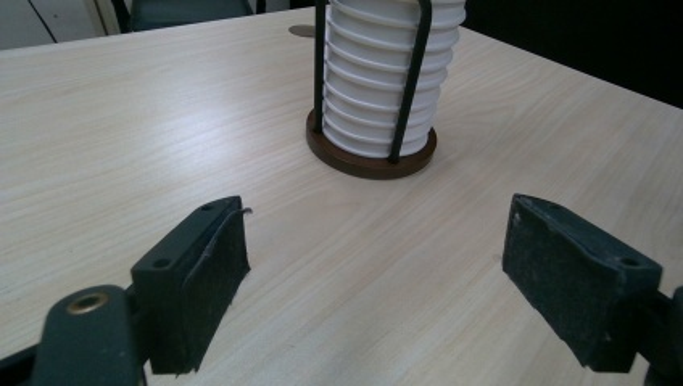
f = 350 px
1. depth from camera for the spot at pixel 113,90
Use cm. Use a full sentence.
Along the camera's viewing axis, the spot at pixel 113,90 is 30.8 cm out.
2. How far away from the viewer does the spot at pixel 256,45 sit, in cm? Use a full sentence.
From the lens, the spot at pixel 256,45 is about 41.6 cm away.
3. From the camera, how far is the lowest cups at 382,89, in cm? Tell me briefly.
The depth of the lowest cups at 382,89 is 21.7 cm.
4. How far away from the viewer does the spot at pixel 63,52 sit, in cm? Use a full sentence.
The spot at pixel 63,52 is at a depth of 35.1 cm.
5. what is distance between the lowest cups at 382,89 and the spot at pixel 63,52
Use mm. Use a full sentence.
The 3D distance between the lowest cups at 382,89 and the spot at pixel 63,52 comes to 344 mm.
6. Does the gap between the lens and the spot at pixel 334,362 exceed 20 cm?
no
